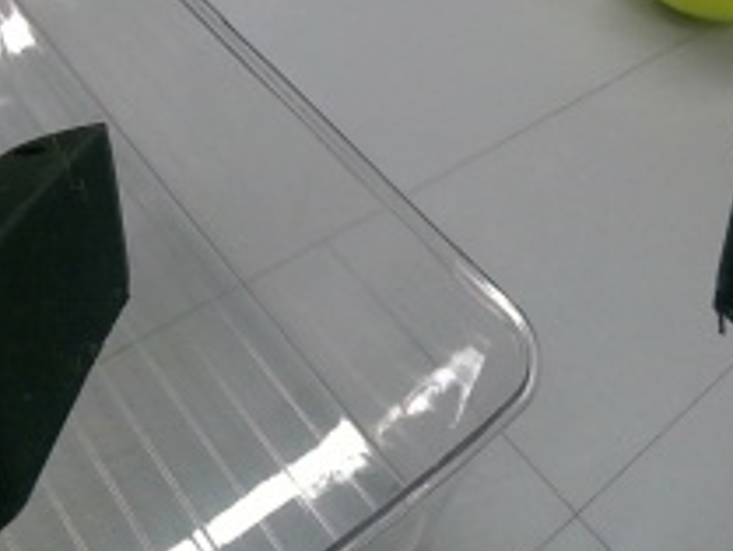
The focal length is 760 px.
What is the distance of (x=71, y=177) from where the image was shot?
0.087 m

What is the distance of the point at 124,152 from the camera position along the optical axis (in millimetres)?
212

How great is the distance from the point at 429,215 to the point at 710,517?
100 millimetres

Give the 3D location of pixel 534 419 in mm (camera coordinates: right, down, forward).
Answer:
(39, 33, 177)

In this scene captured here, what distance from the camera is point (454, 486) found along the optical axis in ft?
0.522

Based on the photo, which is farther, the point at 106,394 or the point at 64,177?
the point at 106,394

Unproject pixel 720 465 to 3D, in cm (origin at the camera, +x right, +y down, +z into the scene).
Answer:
(8.2, 4.4, 17.7)

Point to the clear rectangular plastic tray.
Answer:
(475,324)

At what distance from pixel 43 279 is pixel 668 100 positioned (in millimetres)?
227

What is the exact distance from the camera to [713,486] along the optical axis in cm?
17.4

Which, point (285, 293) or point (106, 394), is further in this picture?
point (285, 293)

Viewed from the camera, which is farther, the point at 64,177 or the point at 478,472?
the point at 478,472

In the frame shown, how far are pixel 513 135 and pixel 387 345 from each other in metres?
0.088

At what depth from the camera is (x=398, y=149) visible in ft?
0.736

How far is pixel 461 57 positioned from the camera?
254mm

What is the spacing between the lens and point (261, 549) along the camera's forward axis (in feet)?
0.501

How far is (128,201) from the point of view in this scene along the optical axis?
0.660 feet

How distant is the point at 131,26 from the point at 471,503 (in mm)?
183
